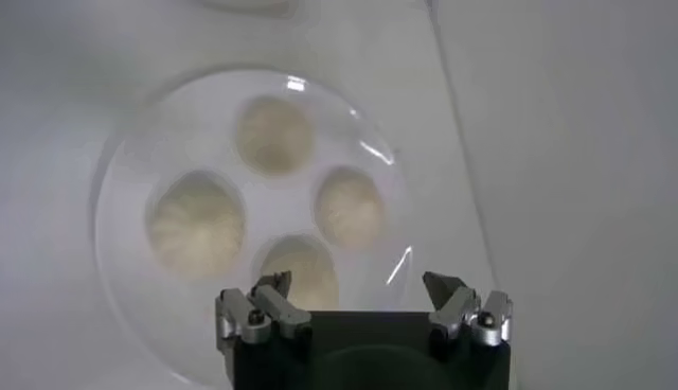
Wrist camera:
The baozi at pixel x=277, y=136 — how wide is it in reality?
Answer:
roughly 8 cm
